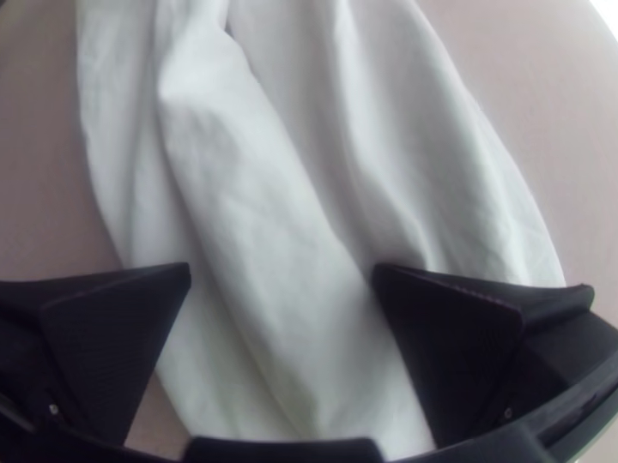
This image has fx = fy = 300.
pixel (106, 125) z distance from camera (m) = 0.13
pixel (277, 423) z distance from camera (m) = 0.11
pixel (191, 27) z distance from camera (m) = 0.11
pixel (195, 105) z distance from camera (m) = 0.10
